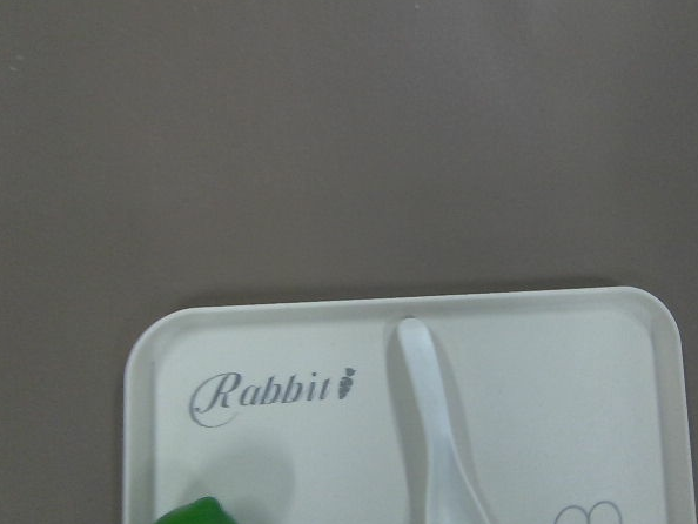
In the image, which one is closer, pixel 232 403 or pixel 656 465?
pixel 232 403

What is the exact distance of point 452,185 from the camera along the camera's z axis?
31.8 cm

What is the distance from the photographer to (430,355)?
30.4cm

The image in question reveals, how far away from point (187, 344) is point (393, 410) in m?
0.116

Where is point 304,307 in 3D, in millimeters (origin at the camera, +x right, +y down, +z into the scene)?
(-23, 24, 288)

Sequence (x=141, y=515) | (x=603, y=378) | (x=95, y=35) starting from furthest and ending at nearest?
(x=603, y=378), (x=95, y=35), (x=141, y=515)

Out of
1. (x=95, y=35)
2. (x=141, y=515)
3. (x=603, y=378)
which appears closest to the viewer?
(x=141, y=515)

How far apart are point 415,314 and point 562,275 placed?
0.092 m

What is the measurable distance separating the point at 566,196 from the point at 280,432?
0.705 feet

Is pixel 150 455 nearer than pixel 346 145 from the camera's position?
Yes

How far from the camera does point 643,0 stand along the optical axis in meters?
0.348

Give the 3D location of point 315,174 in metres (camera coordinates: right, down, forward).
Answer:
(-0.019, -0.049, 0.308)

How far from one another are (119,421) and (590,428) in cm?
25.9

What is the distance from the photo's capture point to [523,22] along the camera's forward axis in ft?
1.100

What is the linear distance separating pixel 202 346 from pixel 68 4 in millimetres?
201

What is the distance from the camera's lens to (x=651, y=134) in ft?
1.116

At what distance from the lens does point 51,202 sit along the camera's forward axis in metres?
0.287

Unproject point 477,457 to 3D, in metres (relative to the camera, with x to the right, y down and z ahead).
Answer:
(0.071, 0.108, 0.303)

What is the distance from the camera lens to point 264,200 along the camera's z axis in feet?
0.991

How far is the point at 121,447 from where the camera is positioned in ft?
0.918

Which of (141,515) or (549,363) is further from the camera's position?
(549,363)

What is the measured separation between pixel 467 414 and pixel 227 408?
5.16 inches

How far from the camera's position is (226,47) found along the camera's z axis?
0.308 meters
